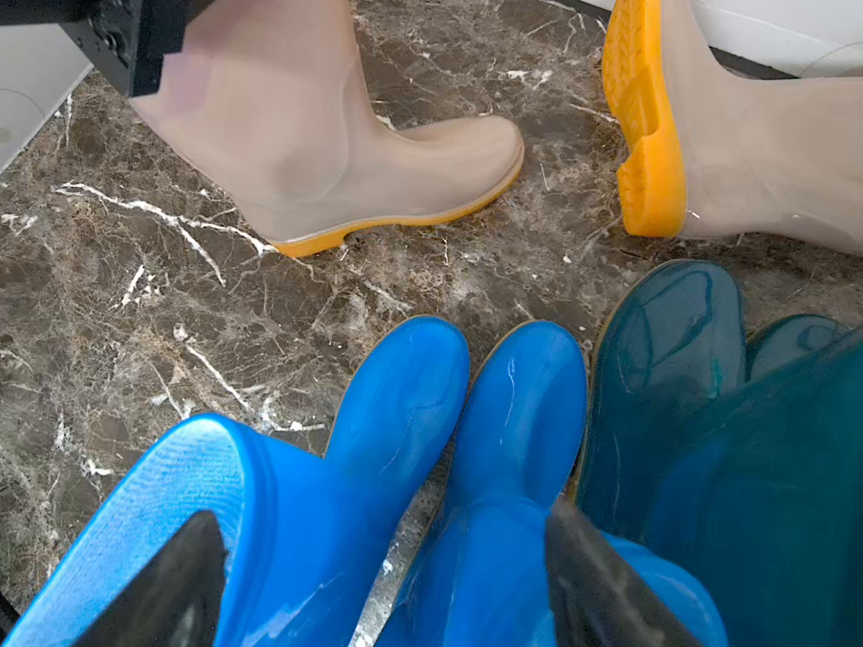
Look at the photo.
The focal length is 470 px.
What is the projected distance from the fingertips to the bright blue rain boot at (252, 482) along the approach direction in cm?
1.9cm.
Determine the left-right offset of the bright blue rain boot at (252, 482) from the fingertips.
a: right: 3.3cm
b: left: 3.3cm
b: left: 3.3cm
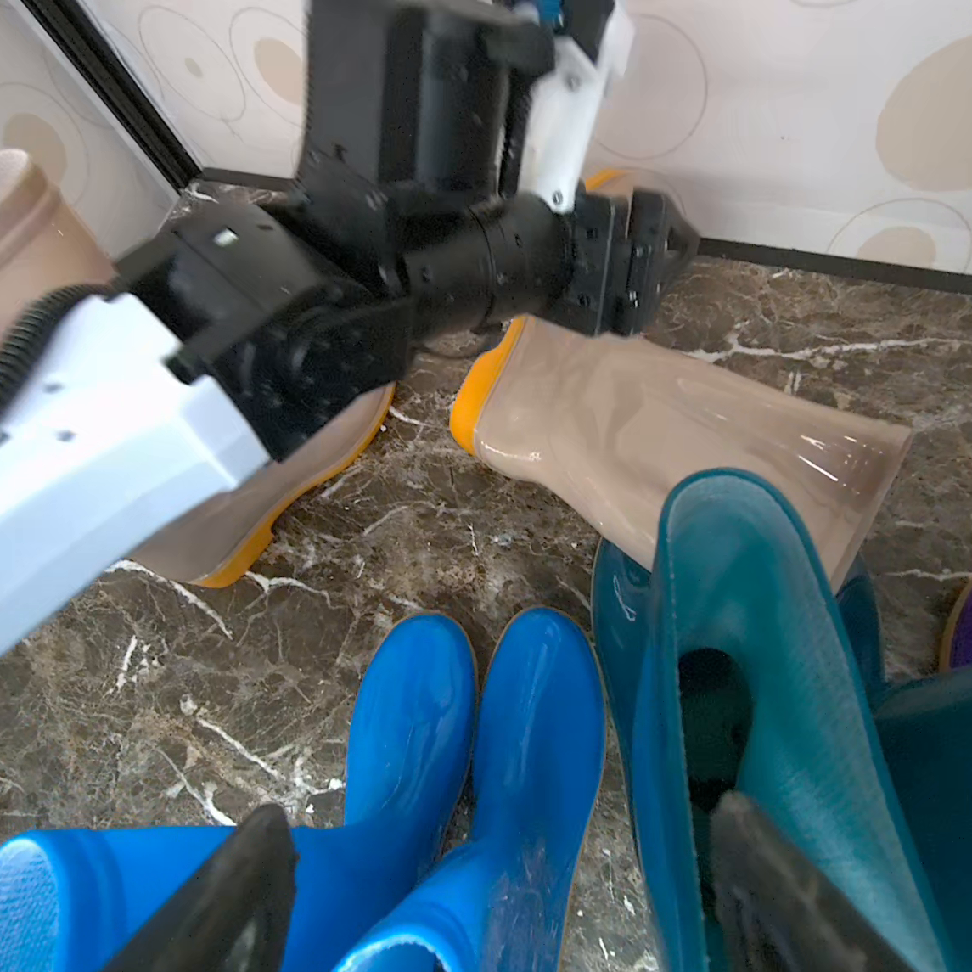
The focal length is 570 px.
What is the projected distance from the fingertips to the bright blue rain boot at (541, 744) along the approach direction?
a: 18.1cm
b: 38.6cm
a: 18.1cm
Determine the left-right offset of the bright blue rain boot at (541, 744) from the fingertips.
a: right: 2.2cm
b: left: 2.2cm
a: right: 2.2cm
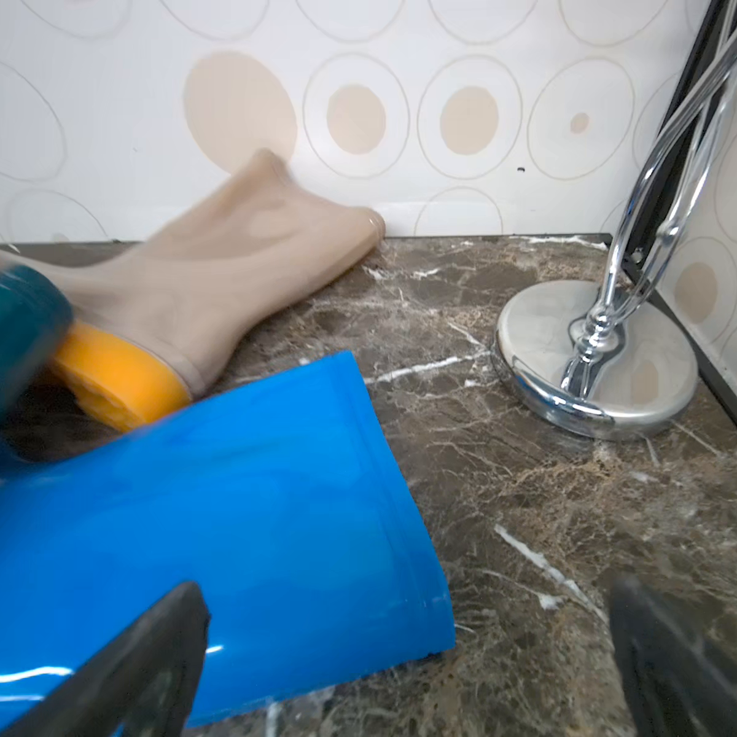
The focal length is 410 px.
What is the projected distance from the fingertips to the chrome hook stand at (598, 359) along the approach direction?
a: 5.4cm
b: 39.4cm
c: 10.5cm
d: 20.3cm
d: 20.3cm
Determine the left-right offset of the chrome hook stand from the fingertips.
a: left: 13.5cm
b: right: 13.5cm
b: right: 13.5cm
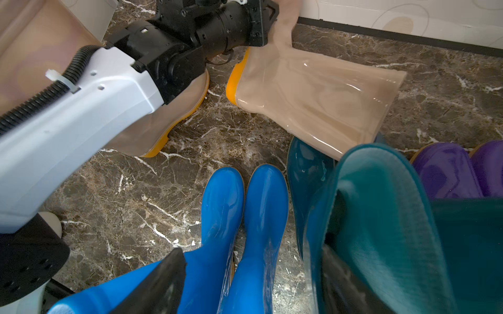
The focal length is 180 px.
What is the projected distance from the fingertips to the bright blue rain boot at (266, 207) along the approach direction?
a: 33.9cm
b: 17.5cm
b: 17.5cm
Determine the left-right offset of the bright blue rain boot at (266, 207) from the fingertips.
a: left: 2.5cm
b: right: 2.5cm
b: right: 2.5cm
